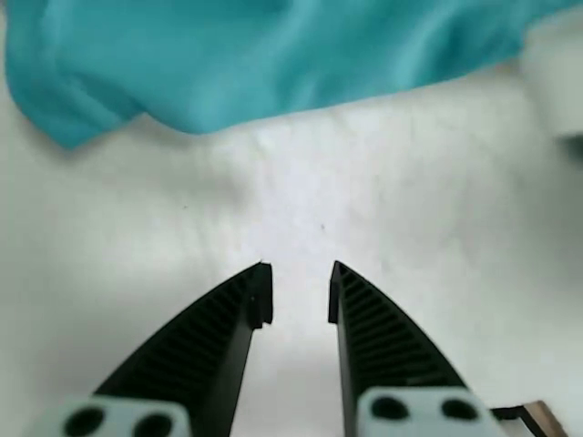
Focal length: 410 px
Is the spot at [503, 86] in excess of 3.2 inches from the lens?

Yes

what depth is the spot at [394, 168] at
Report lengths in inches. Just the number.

6.1

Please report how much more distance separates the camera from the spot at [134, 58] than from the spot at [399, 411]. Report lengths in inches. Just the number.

1.7

